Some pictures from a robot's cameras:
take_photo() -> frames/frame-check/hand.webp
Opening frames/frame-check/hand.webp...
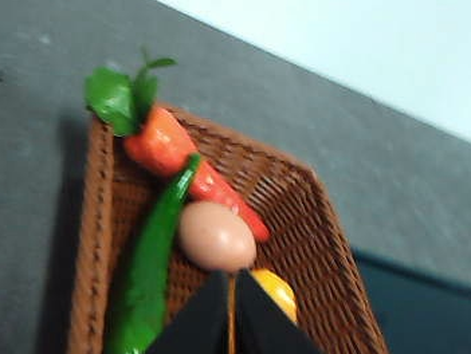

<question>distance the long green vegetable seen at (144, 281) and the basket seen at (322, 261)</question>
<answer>Around 14.5 centimetres</answer>
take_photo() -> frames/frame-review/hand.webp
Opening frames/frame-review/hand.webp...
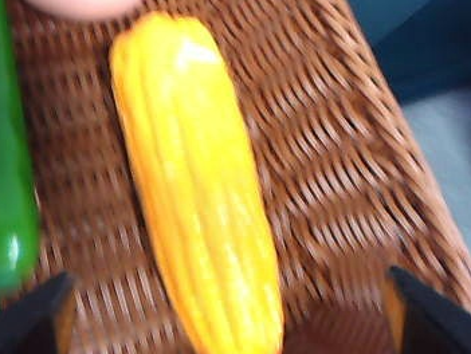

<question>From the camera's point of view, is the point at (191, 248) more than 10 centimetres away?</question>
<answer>Yes</answer>
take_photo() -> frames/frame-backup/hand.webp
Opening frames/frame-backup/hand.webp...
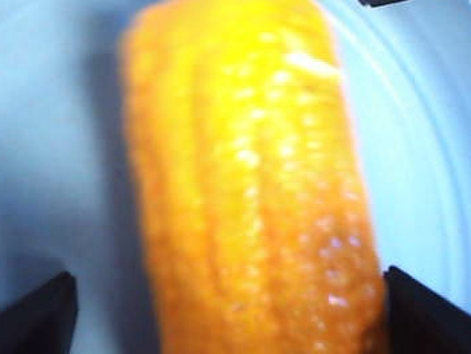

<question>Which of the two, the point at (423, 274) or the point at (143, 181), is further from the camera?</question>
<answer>The point at (423, 274)</answer>
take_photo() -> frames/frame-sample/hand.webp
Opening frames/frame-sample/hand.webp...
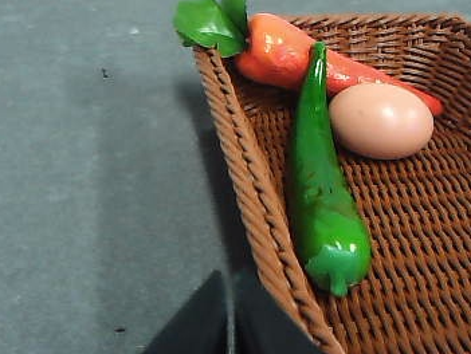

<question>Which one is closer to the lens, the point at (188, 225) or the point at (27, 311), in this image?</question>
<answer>The point at (27, 311)</answer>
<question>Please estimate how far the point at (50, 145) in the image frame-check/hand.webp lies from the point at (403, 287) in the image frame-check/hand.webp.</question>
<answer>Around 33.5 centimetres</answer>
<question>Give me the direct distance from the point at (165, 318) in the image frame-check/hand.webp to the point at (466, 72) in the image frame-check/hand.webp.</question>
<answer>Around 70.6 centimetres</answer>
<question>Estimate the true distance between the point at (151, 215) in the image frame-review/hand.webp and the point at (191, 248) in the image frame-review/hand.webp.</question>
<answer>Around 2.1 centimetres</answer>
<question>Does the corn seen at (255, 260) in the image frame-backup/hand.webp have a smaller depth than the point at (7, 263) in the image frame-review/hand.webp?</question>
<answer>Yes</answer>
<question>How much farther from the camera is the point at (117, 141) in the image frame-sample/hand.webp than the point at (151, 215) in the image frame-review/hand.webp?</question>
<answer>16.5 centimetres</answer>
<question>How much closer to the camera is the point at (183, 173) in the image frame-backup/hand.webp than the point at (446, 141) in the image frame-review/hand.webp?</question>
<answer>20.7 centimetres</answer>
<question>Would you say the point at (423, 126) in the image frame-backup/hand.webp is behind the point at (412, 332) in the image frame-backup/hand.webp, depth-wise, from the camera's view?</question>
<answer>Yes</answer>
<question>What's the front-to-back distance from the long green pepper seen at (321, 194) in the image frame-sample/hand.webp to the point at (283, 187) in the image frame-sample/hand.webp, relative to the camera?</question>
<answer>Around 4.9 centimetres</answer>
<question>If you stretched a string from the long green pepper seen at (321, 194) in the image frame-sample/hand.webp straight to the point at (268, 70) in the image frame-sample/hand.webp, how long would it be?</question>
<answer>Around 11.1 centimetres</answer>
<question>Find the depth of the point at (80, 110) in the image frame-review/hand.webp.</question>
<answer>Around 26.0 centimetres</answer>
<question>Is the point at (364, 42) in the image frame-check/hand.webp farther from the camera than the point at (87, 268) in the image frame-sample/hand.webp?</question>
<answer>Yes</answer>
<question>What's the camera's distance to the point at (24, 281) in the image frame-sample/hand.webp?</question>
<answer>Around 28.7 centimetres</answer>
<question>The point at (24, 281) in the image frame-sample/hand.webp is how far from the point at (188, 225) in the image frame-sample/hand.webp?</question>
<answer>Around 8.5 centimetres</answer>
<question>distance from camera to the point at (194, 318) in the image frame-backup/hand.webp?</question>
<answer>Around 10.9 centimetres</answer>
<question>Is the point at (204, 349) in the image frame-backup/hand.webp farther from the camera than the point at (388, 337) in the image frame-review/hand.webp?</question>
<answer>No</answer>
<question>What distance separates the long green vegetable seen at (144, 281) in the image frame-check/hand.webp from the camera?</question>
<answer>Around 35.1 centimetres</answer>
